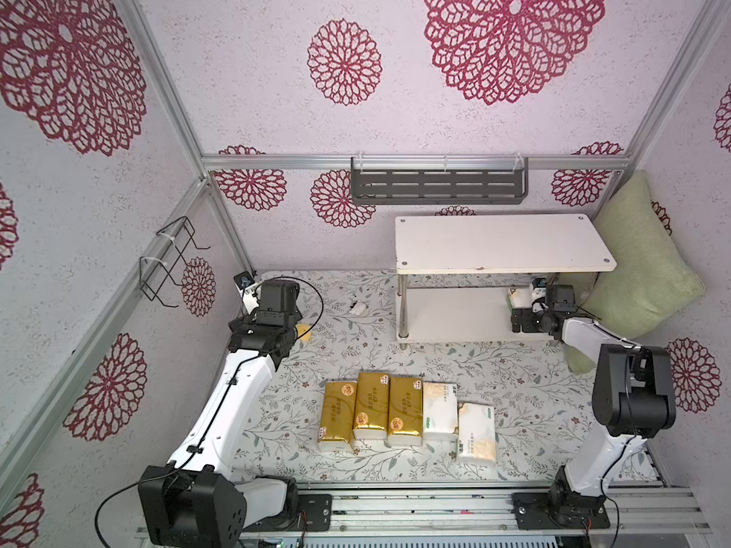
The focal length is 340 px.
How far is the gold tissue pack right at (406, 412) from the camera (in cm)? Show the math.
Endpoints: (389, 411), (422, 412)
Actual size ≈ 8.2 cm
Size in pixels = √((422 − 389)² + (412 − 411)²) = 33 px
Distance from the camera = focal length × actual size ÷ size in pixels = 340 × 8.2 ÷ 33 = 84.5 cm
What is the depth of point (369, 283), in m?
1.20
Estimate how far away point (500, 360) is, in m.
1.01
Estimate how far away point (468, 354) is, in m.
1.03
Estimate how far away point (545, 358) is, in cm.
101.5
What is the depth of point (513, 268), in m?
0.77
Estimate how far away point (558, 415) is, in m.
0.90
